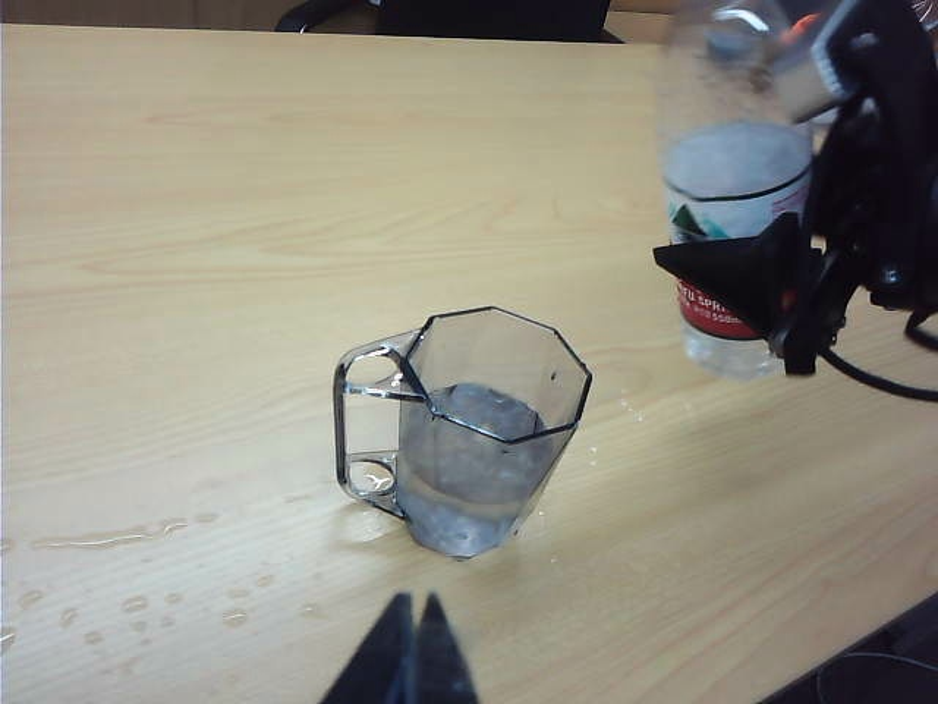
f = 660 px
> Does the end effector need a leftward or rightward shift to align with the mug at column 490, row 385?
Right, no doubt.
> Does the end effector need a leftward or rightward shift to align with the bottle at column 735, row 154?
Right, no doubt.
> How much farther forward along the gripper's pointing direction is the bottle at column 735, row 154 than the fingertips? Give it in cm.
23.8 centimeters in the pointing direction.
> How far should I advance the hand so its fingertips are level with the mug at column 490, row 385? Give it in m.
Roughly 0.215 meters ahead of the tips.
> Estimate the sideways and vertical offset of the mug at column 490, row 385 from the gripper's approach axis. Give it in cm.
Go 1.1 centimeters to the right and 9.3 centimeters down.
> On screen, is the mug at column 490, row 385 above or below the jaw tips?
The mug at column 490, row 385 appears above the jaw tips in the 2D image.
